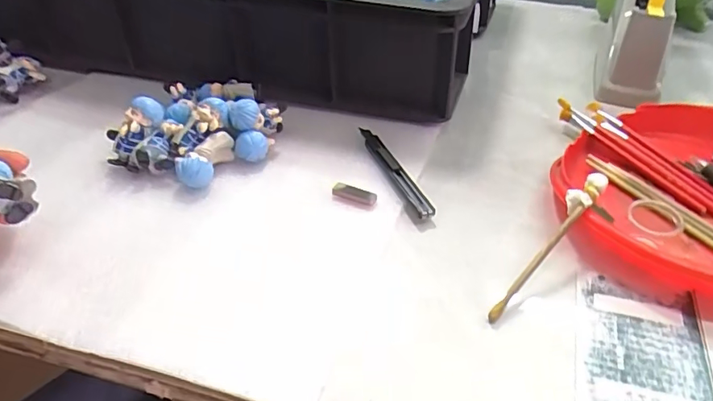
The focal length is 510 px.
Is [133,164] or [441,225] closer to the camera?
[441,225]

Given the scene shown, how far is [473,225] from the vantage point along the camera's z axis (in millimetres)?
398

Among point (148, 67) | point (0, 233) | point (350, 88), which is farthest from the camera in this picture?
point (148, 67)

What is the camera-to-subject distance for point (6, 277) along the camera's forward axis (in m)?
0.370

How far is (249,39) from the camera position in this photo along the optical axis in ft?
1.604

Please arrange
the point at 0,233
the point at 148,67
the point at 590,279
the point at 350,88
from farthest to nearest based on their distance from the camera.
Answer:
the point at 148,67, the point at 350,88, the point at 0,233, the point at 590,279

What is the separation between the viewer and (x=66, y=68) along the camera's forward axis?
0.642 m

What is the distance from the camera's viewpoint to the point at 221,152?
0.463 m

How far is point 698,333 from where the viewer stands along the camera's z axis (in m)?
0.312

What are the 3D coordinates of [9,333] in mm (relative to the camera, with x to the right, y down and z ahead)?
(-215, 83, 343)

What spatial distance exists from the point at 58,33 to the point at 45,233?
314 millimetres

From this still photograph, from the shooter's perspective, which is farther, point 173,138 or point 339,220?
point 173,138

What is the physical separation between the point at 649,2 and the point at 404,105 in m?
0.321

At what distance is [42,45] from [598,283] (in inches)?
25.72

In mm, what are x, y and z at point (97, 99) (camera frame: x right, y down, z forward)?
(-290, -114, 615)

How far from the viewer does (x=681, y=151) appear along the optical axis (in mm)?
492

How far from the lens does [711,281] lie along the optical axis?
0.322 meters

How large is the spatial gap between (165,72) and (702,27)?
76.4 centimetres

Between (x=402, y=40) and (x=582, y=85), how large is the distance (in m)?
0.285

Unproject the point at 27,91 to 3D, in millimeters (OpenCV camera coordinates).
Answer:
(-343, -115, 580)

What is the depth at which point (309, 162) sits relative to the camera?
1.521 ft

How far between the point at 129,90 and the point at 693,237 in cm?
59.2

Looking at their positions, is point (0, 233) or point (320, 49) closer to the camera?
point (0, 233)
